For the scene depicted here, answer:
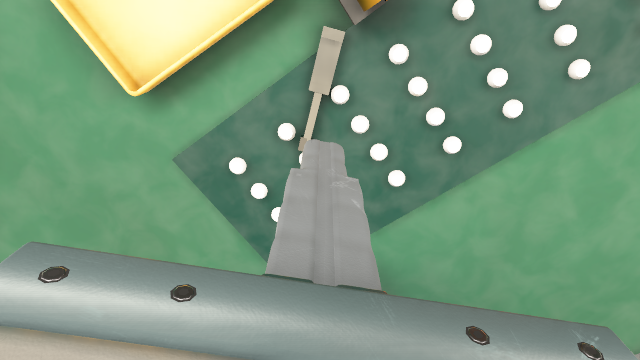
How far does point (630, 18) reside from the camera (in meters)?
0.361

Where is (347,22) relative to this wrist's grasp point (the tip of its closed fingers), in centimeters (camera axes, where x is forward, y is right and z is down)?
(16.3, 2.7, -14.9)

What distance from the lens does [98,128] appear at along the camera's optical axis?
16.59 inches

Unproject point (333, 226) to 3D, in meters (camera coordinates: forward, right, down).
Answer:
(0.122, 0.005, 0.016)

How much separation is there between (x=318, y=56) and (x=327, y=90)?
36 mm

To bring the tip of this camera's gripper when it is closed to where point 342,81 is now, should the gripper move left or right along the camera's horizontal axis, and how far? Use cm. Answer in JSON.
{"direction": "right", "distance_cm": 2.3}

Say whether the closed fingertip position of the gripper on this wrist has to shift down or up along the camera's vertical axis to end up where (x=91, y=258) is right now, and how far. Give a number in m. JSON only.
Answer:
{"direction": "down", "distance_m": 0.027}

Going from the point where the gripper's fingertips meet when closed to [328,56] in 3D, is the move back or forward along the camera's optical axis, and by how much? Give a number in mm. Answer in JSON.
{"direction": "forward", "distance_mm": 167}

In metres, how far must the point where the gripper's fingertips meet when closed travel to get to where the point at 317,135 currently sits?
0.212

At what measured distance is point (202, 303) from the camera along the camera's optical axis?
68 mm

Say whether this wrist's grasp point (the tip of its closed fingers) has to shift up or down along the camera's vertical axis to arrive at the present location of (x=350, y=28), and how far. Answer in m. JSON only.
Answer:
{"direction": "up", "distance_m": 0.142}

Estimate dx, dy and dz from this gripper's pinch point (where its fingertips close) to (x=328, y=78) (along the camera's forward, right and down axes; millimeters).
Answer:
(176, 8, -96)

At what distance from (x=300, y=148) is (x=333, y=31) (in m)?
0.128

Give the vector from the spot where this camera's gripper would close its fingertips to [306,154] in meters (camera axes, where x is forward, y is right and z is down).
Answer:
(-0.026, -0.007, -0.002)

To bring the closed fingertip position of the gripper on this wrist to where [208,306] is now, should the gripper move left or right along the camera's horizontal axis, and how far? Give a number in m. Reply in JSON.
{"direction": "left", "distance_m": 0.021}

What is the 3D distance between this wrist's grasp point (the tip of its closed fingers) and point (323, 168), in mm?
41

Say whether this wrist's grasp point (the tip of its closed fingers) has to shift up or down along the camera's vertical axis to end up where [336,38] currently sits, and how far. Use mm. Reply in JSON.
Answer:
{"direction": "up", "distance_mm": 130}

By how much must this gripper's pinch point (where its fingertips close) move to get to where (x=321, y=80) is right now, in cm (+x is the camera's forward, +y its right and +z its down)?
(17.7, 0.1, -9.4)

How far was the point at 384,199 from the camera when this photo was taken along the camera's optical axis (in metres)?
0.448

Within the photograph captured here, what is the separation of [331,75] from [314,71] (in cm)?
1.8
